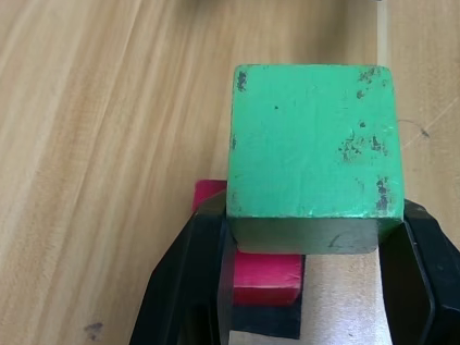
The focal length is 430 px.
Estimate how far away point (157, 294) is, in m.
0.080
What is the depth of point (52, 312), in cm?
17.2
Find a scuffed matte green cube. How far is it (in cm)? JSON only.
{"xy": [315, 184], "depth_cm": 9.2}
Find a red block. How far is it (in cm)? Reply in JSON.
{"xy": [268, 278], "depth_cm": 14.4}
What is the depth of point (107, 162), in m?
0.202
